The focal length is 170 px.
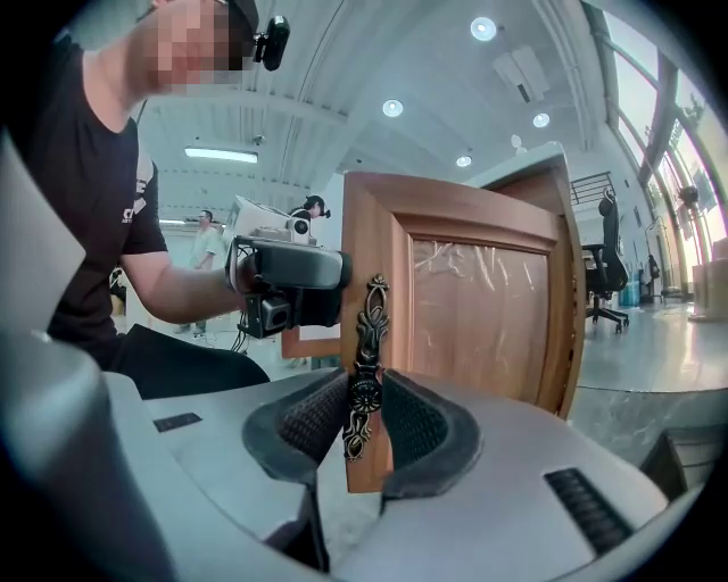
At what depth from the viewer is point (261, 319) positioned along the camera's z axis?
0.557 feet

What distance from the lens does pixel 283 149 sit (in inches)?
89.34

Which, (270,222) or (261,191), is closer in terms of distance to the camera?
(270,222)

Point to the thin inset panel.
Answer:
(484, 318)

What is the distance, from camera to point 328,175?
2.711 metres

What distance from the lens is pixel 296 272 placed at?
126 millimetres

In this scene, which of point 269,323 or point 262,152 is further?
point 262,152

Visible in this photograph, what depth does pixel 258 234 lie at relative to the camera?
6.36 inches

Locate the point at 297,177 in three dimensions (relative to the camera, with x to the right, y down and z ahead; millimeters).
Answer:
(-1386, -2205, 3093)

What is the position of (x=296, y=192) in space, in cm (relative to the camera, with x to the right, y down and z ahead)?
(-150.4, -202.7, 338.9)

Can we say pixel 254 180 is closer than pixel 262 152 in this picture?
No

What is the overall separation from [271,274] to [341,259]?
0.063 meters

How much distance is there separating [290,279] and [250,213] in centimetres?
9.9

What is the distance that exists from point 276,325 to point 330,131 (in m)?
2.993

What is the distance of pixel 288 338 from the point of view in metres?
0.468

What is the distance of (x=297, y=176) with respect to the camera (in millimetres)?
3060

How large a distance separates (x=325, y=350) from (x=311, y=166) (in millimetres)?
3463

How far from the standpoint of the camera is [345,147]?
209.3 centimetres
